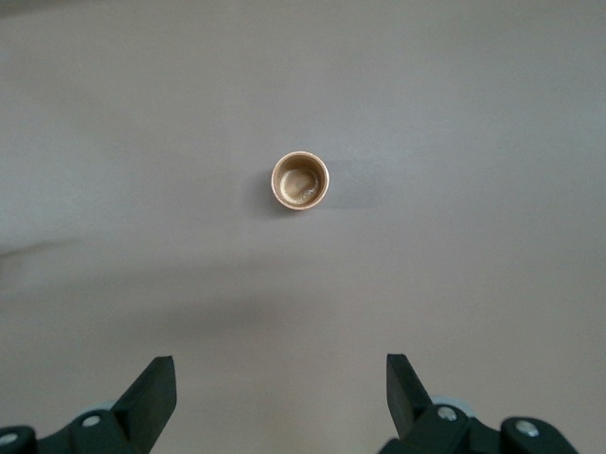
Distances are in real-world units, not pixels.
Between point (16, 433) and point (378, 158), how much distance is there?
23.19 inches

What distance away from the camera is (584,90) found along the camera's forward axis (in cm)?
61.4

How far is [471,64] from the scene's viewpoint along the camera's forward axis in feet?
2.003

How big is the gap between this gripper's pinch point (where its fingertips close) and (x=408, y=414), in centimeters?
6.4

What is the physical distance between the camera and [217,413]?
2.147ft

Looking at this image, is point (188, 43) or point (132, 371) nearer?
point (188, 43)

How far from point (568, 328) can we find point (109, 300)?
0.810 meters

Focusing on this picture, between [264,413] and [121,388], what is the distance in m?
0.262

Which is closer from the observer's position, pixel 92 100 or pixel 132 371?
pixel 92 100

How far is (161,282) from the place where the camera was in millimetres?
641

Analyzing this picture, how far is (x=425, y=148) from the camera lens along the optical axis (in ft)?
2.039

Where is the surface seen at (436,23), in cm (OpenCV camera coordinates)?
(21.7, -34.2, 60.4)

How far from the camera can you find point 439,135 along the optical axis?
62.0 centimetres

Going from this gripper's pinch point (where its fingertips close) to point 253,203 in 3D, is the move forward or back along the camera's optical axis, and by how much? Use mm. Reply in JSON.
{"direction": "forward", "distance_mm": 466}

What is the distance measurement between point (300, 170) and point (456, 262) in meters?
0.313

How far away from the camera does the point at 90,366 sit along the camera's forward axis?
65.2cm

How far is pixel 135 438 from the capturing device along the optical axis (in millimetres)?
118

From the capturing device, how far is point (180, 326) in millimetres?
647

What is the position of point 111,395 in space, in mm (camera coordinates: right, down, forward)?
(-350, 302, 655)

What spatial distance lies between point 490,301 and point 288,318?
1.161ft

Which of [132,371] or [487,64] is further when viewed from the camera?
[132,371]

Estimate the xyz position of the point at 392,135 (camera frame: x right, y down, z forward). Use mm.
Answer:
(147, -157, 620)

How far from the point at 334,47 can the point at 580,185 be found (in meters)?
0.483

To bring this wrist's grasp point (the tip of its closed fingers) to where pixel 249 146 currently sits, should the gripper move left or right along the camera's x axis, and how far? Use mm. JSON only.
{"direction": "left", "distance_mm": 84}

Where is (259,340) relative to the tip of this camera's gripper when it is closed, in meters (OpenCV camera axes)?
(-0.069, 0.139, 0.482)
